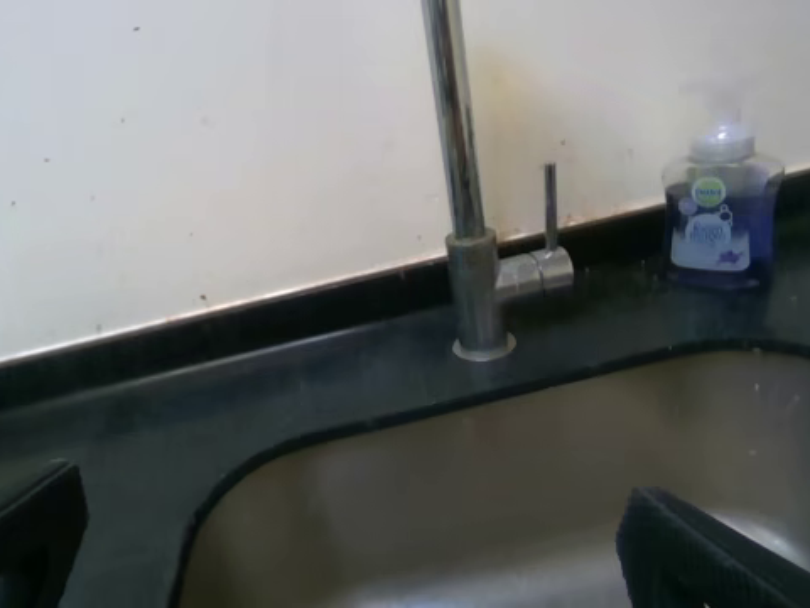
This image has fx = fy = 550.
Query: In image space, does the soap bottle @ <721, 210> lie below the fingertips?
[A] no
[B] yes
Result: A
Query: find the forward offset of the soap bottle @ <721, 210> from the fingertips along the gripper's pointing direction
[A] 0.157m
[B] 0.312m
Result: B
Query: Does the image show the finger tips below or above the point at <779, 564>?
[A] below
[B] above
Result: B
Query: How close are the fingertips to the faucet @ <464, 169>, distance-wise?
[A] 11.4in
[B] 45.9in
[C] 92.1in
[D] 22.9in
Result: A
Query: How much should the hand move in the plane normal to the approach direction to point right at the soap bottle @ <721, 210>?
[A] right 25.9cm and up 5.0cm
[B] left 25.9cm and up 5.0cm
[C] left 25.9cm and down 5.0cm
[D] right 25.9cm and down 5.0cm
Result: D
